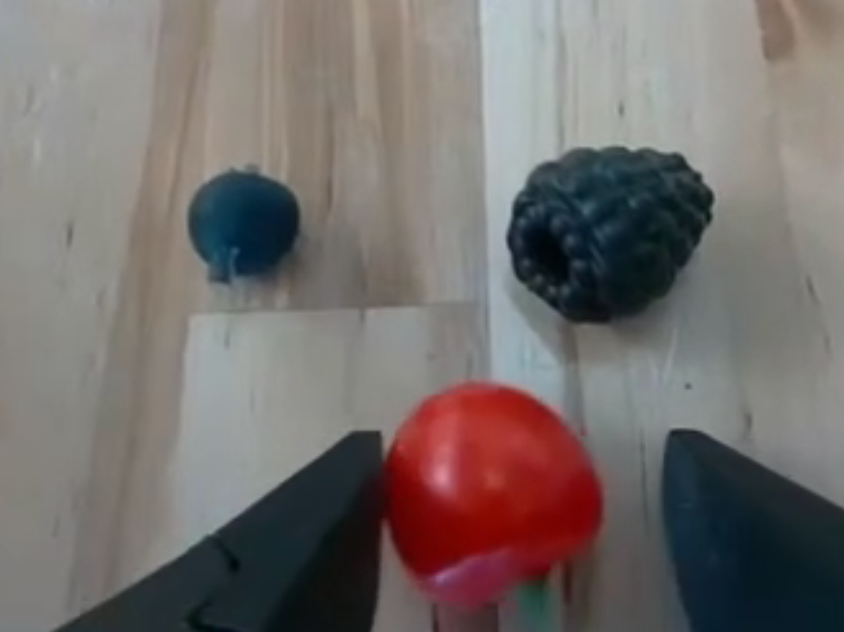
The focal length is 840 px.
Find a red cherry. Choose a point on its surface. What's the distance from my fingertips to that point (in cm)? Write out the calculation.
Where the fingertips would meet: pixel (540, 476), depth ≈ 11.0 cm
Red cherry: pixel (489, 491), depth ≈ 9.5 cm
Ahead = object depth − fingertip depth = 9.5 − 11.0 = -1.5 cm
Right of the fingertips ≈ -0.7 cm
Down from the fingertips ≈ -0.1 cm
Total distance = √(ahead² + right² + down²) = √((-1.5)² + (-0.7)² + (-0.1)²) = 1.7 cm
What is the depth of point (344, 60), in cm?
13.5
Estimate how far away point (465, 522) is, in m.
0.10
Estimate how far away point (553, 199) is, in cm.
10.4
